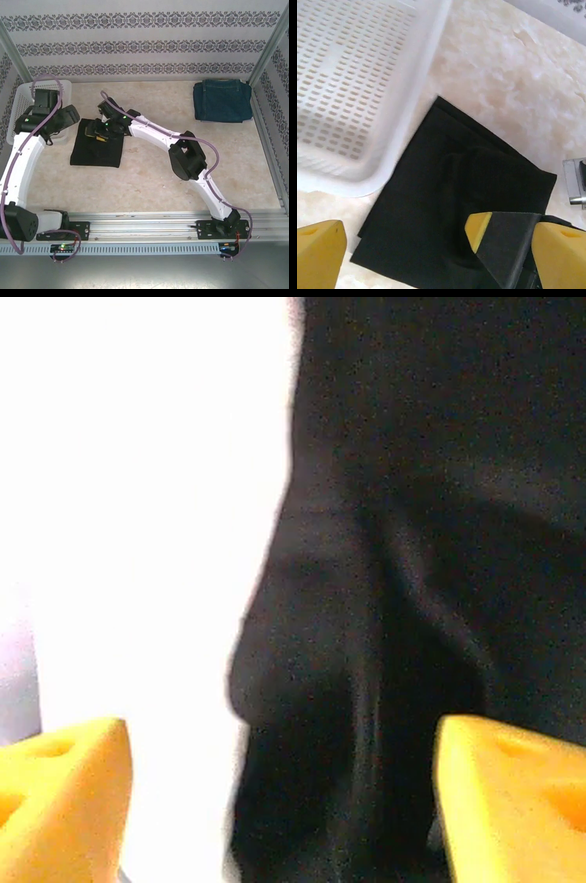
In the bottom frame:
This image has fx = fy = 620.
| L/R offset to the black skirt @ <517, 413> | Right by 5.9 cm. |
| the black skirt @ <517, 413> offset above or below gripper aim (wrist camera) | Up by 2.8 cm. |
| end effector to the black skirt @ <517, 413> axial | 8.0 cm. |
